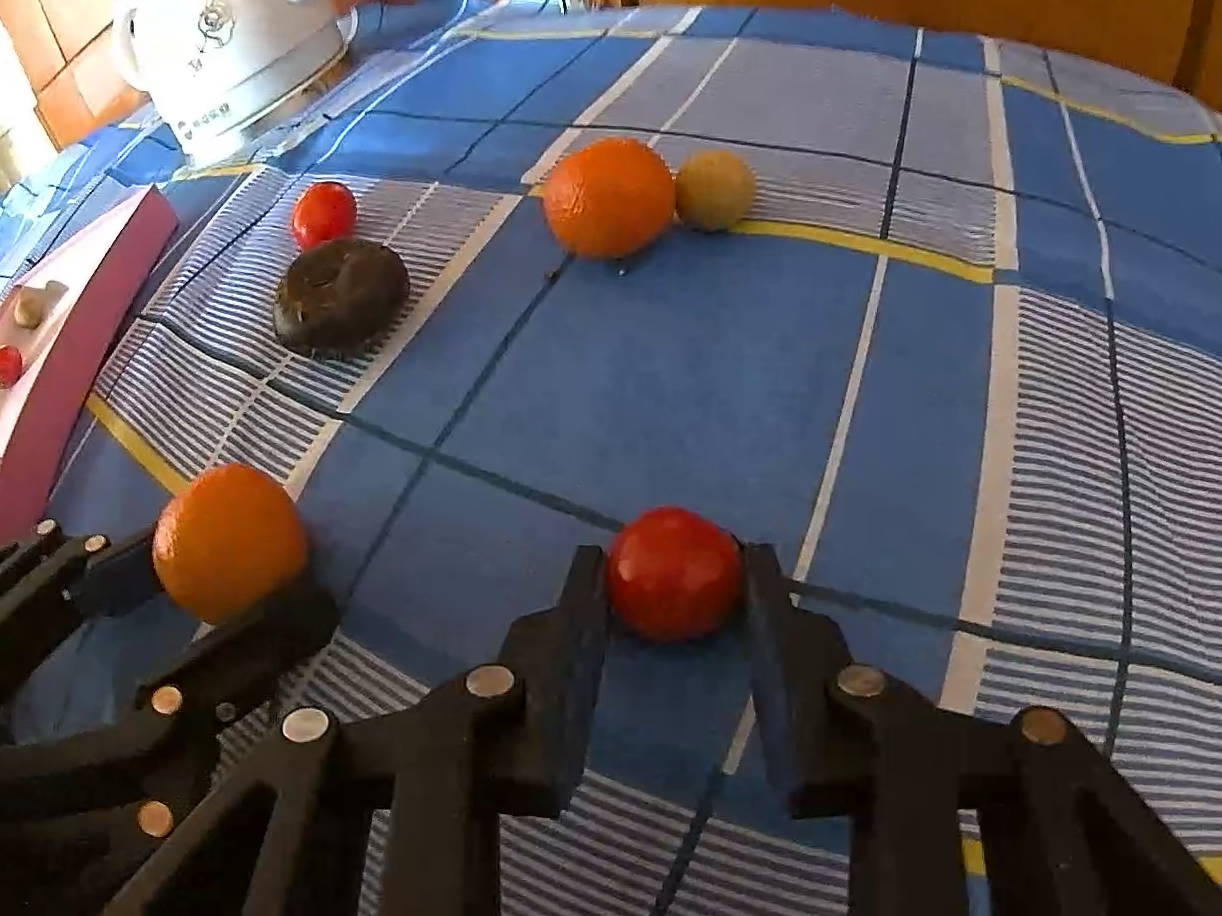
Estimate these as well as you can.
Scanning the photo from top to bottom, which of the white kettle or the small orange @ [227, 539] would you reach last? The small orange
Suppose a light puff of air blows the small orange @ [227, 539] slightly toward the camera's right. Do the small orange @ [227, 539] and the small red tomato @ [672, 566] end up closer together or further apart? Closer together
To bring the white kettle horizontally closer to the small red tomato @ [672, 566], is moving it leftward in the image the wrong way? Yes
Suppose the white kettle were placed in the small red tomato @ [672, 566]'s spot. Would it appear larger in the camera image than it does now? Yes
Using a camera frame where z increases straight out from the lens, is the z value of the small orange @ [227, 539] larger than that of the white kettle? No
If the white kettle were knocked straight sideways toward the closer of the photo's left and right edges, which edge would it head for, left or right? Left
